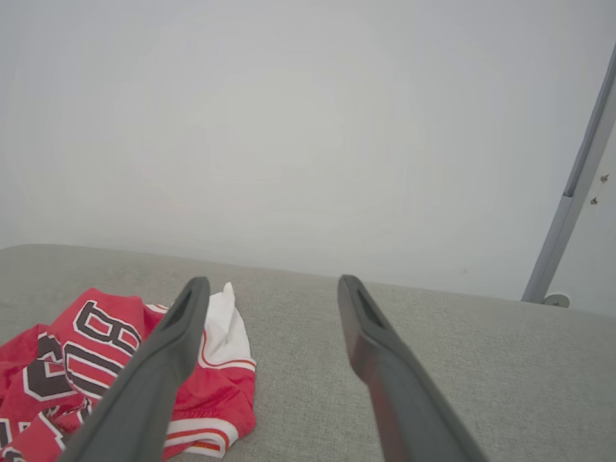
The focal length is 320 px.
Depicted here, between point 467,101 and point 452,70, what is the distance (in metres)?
0.05

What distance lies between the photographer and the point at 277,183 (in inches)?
22.67

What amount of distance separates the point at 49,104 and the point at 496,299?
848 millimetres

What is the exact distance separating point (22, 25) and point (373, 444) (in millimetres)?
843

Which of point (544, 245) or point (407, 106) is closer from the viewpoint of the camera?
point (407, 106)

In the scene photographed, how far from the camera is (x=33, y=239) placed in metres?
0.73

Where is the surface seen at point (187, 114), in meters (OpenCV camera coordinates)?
(-0.213, -0.208, 0.545)

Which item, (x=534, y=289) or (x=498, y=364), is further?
(x=534, y=289)

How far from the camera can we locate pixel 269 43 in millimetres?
484

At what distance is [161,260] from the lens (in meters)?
0.49

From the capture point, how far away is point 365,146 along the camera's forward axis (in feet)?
1.74

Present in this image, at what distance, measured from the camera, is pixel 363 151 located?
53.3 cm

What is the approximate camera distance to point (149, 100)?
54.3 cm

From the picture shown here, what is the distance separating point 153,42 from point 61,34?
0.19 m

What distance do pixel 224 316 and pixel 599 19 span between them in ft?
1.92

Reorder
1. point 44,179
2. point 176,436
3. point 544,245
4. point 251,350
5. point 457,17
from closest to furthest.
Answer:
point 176,436 < point 251,350 < point 457,17 < point 544,245 < point 44,179

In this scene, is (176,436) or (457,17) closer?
(176,436)

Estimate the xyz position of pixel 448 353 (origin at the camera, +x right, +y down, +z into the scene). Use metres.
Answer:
(0.136, 0.120, 0.331)

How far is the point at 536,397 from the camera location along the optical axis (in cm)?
29.1

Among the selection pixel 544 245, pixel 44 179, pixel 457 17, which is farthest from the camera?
pixel 44 179

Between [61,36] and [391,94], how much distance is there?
59.1 cm

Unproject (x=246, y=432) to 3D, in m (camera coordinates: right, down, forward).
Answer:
(-0.046, 0.149, 0.232)

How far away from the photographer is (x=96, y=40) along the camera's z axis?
20.15 inches
